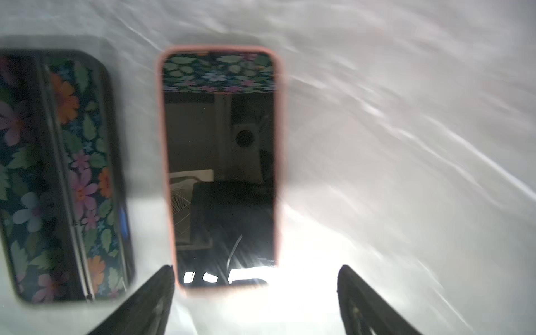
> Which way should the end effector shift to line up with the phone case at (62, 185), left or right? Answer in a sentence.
To bring the tool in line with the phone case at (62, 185), nudge it left.
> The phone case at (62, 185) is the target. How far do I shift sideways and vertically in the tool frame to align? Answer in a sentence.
The sideways and vertical offset from the gripper's axis to the phone case at (62, 185) is 0.126 metres left and 0.024 metres up.
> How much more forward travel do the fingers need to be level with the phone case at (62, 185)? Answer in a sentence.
For the fingertips to be even with the phone case at (62, 185), the arm must advance 0.045 metres.
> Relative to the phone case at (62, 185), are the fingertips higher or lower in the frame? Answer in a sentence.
In the frame, the fingertips appear lower than the phone case at (62, 185).
